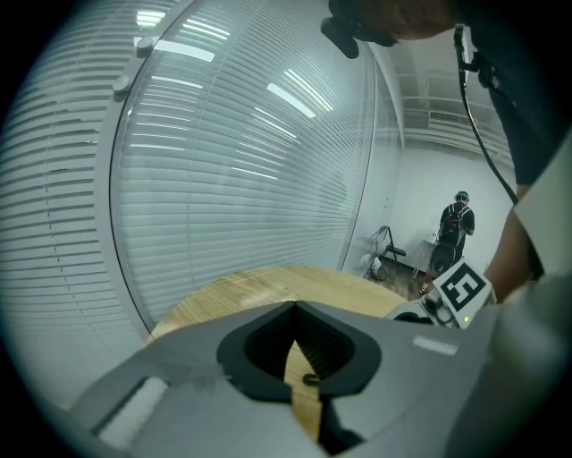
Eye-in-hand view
Prompt: Please report the distance between the lens and the point at (x=184, y=176). [millimeters]
Response: approximately 210mm

Prompt: Say the depth of the point at (x=172, y=203). [millimeters]
Response: approximately 212mm

Prompt: what depth is the point at (x=176, y=195) at
[millimeters]
Response: approximately 212mm

Prompt: If I'm looking through this camera, how far away is the point at (x=164, y=234) (millimeters)?
Response: approximately 217mm

Prompt: What's the camera depth reading for the point at (x=173, y=188) (millimeters)?
Response: approximately 204mm

Prompt: How far is the point at (x=205, y=165) from me, looking through this camera (millimeters)?
Response: approximately 227mm

Prompt: So how far away from us is the point at (x=166, y=181) in this picture (millimeters)?
Response: approximately 191mm

